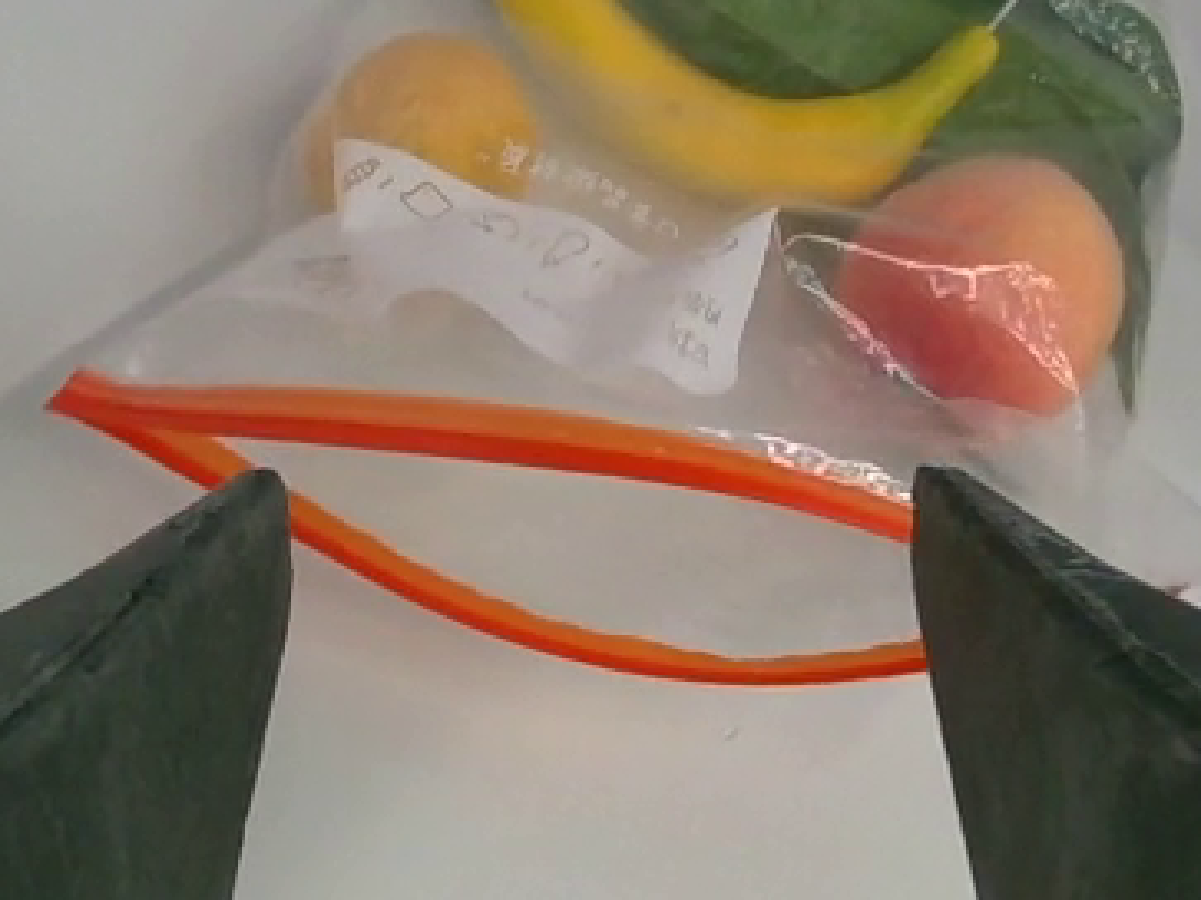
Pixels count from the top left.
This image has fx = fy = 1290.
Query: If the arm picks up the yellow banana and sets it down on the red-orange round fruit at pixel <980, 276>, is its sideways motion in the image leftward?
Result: no
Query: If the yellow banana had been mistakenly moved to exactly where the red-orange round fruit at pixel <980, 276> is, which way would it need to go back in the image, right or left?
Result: left
